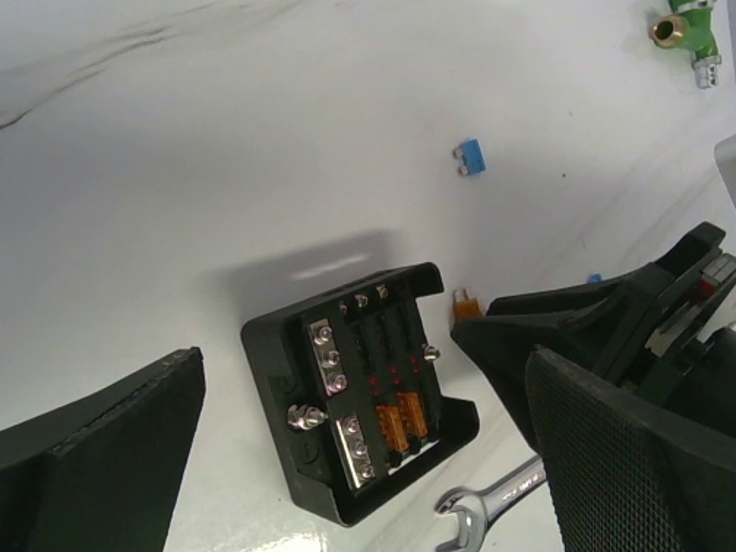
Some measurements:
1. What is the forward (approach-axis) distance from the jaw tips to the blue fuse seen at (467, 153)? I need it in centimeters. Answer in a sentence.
To be level with the blue fuse seen at (467, 153), the gripper must still advance 18.4cm.
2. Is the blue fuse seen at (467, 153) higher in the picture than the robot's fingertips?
Yes.
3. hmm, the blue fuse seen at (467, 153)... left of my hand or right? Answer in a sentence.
Aligning the TCP with the blue fuse seen at (467, 153) requires a shift to the right.
